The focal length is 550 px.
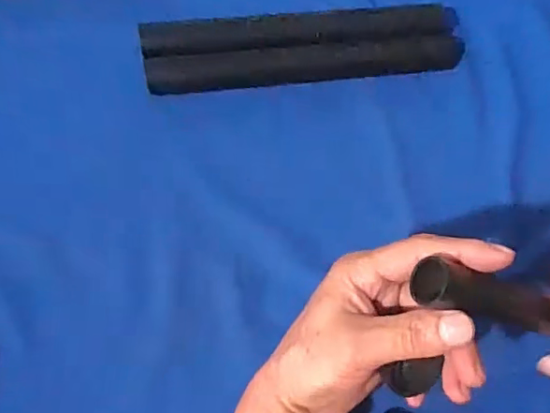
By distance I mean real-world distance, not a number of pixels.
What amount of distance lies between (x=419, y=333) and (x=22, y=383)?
10.20 inches

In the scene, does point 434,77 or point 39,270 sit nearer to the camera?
point 39,270

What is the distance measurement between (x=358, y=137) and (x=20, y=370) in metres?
0.287

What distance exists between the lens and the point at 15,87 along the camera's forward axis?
426mm

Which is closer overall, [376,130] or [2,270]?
[2,270]

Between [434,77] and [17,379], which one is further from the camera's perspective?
[434,77]

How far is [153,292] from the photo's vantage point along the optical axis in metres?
0.380

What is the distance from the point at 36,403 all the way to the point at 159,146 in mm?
192

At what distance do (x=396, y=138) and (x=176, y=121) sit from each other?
16.4cm

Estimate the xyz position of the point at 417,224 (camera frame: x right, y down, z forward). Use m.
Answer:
(0.109, 0.015, 0.409)

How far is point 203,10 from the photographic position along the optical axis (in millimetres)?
454

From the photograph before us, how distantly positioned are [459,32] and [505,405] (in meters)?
0.290

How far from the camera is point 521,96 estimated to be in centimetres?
43.9

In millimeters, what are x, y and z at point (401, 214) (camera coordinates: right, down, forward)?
(97, 8, 412)

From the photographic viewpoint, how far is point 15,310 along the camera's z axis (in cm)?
37.9

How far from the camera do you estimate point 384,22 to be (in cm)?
43.6

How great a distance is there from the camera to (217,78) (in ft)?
1.414

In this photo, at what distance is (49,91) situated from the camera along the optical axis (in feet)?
1.404

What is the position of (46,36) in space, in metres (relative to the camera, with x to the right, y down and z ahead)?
(-0.161, -0.116, 0.443)

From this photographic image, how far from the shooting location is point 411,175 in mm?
423

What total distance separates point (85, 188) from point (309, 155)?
161 millimetres
